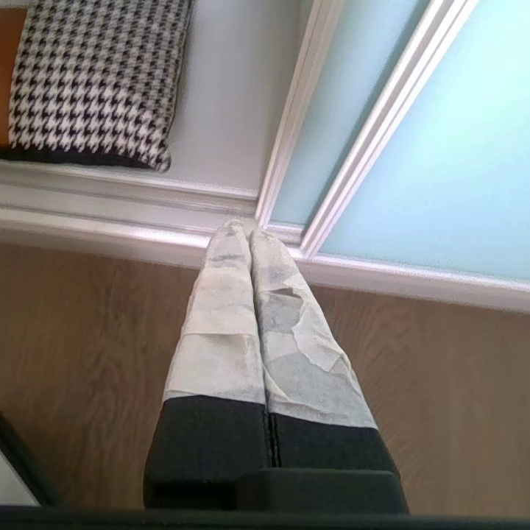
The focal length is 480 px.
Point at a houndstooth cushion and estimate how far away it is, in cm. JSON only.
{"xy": [96, 72], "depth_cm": 65.0}
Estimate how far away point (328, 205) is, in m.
0.59
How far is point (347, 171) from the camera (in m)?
0.51
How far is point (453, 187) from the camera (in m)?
0.51
